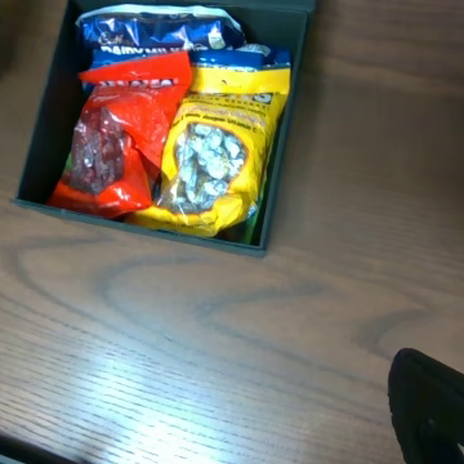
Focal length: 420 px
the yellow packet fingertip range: 0.256 m
